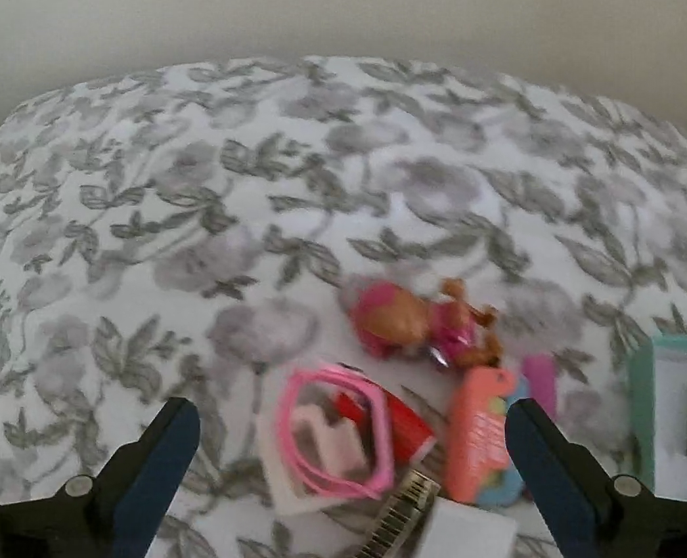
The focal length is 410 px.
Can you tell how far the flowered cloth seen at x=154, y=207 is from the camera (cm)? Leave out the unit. 30.3
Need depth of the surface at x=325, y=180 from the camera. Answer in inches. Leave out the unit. 11.6
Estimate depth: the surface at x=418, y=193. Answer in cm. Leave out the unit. 26.8
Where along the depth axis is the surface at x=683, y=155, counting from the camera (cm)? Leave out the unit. 29.2
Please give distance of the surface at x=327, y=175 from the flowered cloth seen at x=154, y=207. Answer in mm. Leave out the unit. 145
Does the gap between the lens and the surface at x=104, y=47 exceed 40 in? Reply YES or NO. NO
